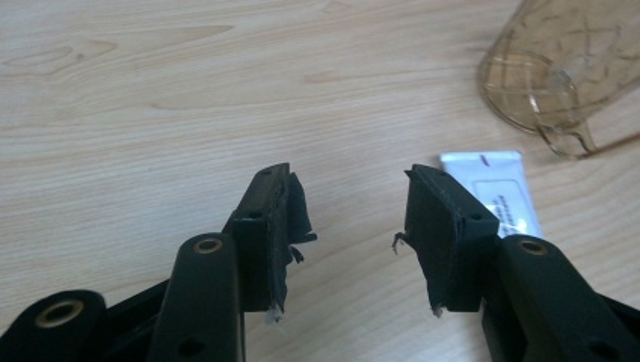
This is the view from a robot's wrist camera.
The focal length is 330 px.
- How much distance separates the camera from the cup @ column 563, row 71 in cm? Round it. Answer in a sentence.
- The cup @ column 563, row 71 is at a depth of 17 centimetres.
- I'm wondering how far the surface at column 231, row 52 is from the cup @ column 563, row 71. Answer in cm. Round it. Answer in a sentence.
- Measured point to point, the cup @ column 563, row 71 and the surface at column 231, row 52 are 19 centimetres apart.
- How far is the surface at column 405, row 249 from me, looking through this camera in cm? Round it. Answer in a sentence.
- The camera sees the surface at column 405, row 249 at a depth of 17 centimetres.
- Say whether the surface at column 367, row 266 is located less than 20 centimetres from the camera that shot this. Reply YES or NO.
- YES
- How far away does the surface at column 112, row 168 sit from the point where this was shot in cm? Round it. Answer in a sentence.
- Relative to the camera, the surface at column 112, row 168 sits at a depth of 17 centimetres.
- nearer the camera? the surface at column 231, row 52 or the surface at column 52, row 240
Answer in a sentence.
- Of the surface at column 231, row 52 and the surface at column 52, row 240, the shallower in depth is the surface at column 52, row 240.
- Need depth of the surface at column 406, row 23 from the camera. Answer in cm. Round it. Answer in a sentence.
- Seen from the camera, the surface at column 406, row 23 lies at a depth of 23 centimetres.
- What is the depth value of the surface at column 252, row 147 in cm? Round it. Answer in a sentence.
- The z-distance from the camera to the surface at column 252, row 147 is 18 centimetres.
